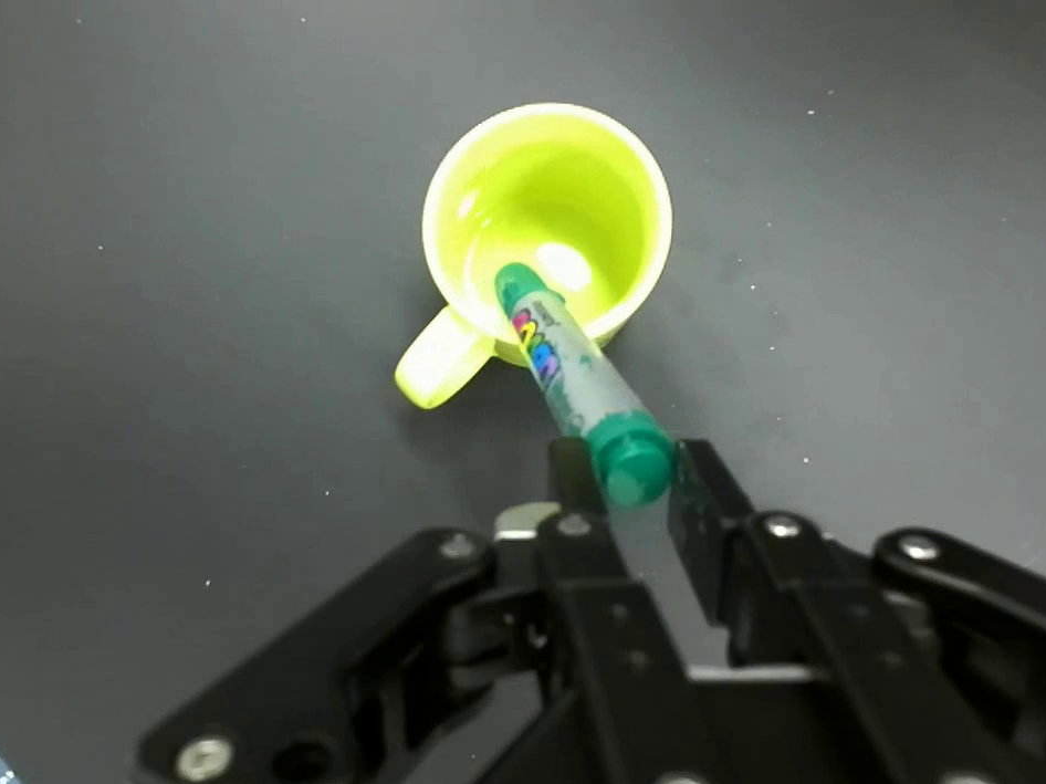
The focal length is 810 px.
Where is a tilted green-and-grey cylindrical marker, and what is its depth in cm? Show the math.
Pixel: (579, 377)
Endpoints: (547, 404), (610, 363)
Size in the image = √((610 − 547)² + (404 − 363)²) = 75 px
Actual size ≈ 1.9 cm
Depth = focal length × actual size ÷ size in the image = 810 × 1.9 ÷ 75 = 20.5 cm
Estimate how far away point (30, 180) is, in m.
0.392
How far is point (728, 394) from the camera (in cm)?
37.0
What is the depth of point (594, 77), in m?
0.380
